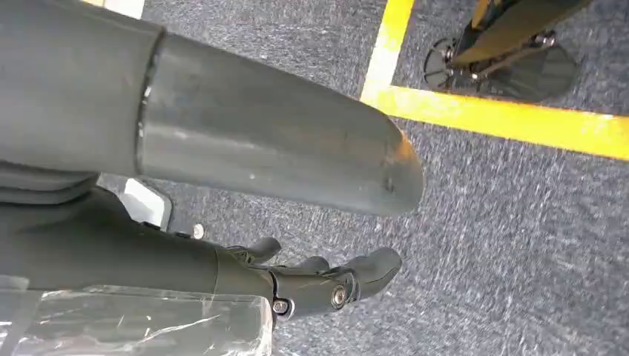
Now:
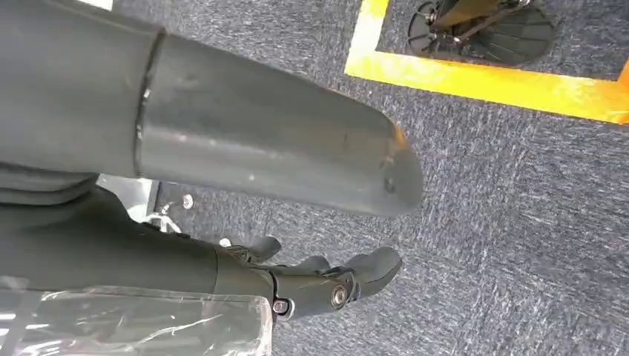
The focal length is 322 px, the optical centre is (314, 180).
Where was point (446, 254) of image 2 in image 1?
[466, 299]
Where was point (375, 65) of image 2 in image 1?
[390, 99]
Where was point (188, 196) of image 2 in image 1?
[198, 226]
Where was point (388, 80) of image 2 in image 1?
[403, 115]
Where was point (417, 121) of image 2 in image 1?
[433, 157]
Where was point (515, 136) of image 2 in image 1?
[539, 175]
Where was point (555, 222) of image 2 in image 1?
[588, 269]
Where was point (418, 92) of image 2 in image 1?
[435, 127]
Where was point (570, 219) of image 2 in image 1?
[605, 266]
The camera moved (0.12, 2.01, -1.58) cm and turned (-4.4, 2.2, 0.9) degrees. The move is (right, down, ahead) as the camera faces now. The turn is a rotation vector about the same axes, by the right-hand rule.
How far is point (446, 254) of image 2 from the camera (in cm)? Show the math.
Same point in image 1: (466, 299)
Lens distortion: small
With the camera's turn undone = (466, 299) rotated by (4.4, -2.2, -0.9) degrees = (449, 268)
Shift in y = 268 - 254 = 14 px
Pixels from centre = 268 - 180 = 88 px
Depth = (focal length * move down - pixels from centre * move ahead) / shift = (322 * 2.01 - 88 * (-1.58)) / 14 = (647.22 - (-139.04)) / 14 = 786.26 / 14 = 56.2 cm
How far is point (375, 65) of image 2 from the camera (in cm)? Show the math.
Same point in image 1: (390, 99)
Lens distortion: small
With the camera's turn undone = (390, 99) rotated by (4.4, -2.2, -0.9) degrees = (377, 72)
Shift in y = 72 - 65 = 7 px, too small to triangulate
Depth by eye ~ 62.3 cm
